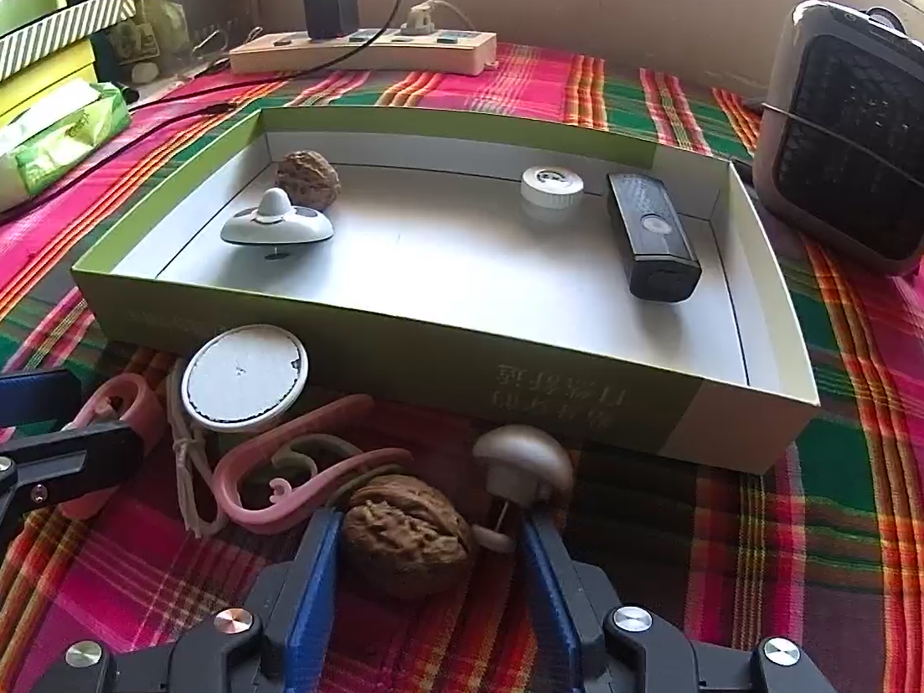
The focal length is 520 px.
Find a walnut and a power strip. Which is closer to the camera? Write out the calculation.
Walnut: pixel (404, 535), depth ≈ 10.8 cm
Power strip: pixel (446, 51), depth ≈ 35.4 cm
Comparison: 10.8 < 35.4
Closer: walnut
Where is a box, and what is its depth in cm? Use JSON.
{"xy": [441, 297], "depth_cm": 18.4}
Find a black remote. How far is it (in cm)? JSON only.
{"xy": [660, 259], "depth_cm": 16.3}
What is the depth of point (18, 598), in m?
0.114
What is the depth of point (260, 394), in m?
0.119
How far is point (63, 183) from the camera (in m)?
0.290
